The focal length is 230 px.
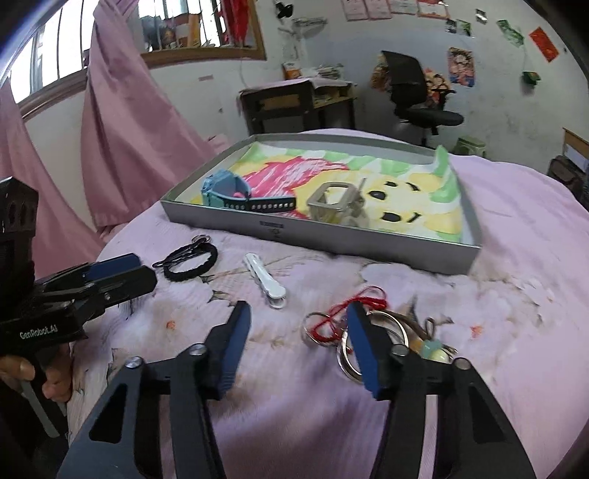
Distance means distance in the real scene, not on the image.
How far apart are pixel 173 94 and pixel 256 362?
3.135 ft

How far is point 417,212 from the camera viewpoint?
226mm

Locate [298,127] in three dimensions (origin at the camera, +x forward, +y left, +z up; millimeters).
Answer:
(1286, -18, 764)

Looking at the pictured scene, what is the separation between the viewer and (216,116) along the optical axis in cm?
86.7

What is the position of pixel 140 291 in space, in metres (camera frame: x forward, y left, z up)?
(0.120, 0.102, -0.028)

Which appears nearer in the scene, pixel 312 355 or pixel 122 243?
pixel 312 355

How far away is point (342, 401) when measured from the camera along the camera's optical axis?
10.1cm

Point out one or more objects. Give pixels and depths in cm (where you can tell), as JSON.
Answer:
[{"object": "white hair clip", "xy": [264, 278], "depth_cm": 16.9}, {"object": "black braided bracelet", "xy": [191, 264]}, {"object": "desk", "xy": [302, 103], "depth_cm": 91.1}, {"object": "black office chair", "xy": [416, 96], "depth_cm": 129.9}, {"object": "grey box", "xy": [317, 236], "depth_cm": 18.5}, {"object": "blue watch", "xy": [236, 195]}]

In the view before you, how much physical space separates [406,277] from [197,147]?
67.4 cm

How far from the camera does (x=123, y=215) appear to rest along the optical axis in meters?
0.520

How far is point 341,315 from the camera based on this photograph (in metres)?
0.151

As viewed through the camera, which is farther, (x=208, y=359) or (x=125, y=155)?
(x=125, y=155)

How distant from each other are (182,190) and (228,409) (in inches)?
10.90

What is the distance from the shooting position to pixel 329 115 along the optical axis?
1851 mm

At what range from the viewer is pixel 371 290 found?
6.33 inches

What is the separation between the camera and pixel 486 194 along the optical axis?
243 mm

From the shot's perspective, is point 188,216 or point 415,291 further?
point 188,216

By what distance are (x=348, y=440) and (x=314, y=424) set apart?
0.019 meters
